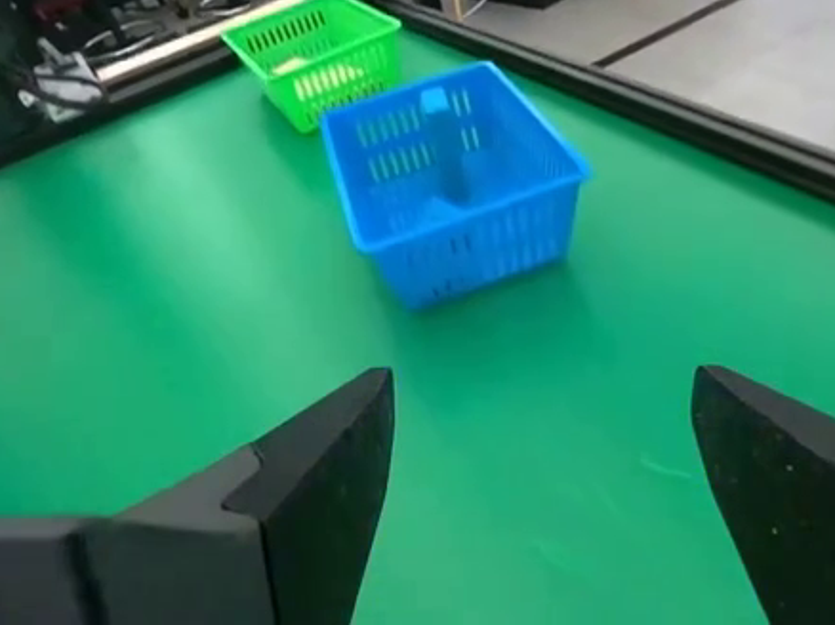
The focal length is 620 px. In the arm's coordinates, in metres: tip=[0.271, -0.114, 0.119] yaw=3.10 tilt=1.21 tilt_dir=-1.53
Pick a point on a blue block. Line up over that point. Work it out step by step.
Blue block: pixel (433, 109)
Going straight down, the gripper lands: below the image
Error right in the image ~ -0.049 m
Error up in the image ~ 0.248 m
Image right, in the arm's axes = (cos(yaw), sin(yaw)) = (cos(3.10), sin(3.10)) = (-0.999, 0.042)
Image up, in the arm's axes = (-sin(yaw), cos(yaw)) = (-0.042, -0.999)
Move = error right * image right + error up * image up = -0.049 * (-0.999, 0.042) + 0.248 * (-0.042, -0.999) = (0.039, -0.250) m
Target = tip + move = (0.271, -0.114) + (0.039, -0.250) = (0.310, -0.364) m
Distance to move = sqrt(0.039**2 + (-0.250)**2) = 0.253 m
Already lined up (within 0.02 m)? 0.253 >= 0.02, so no
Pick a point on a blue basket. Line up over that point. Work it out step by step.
Blue basket: pixel (448, 180)
Going straight down, the gripper lands: below the image
Error right in the image ~ -0.052 m
Error up in the image ~ 0.249 m
Image right, in the arm's axes = (cos(yaw), sin(yaw)) = (cos(3.10), sin(3.10)) = (-0.999, 0.042)
Image up, in the arm's axes = (-sin(yaw), cos(yaw)) = (-0.042, -0.999)
Move = error right * image right + error up * image up = -0.052 * (-0.999, 0.042) + 0.249 * (-0.042, -0.999) = (0.041, -0.251) m
Target = tip + move = (0.271, -0.114) + (0.041, -0.251) = (0.312, -0.365) m
Distance to move = sqrt(0.041**2 + (-0.251)**2) = 0.254 m
Already lined up (within 0.02 m)? 0.254 >= 0.02, so no
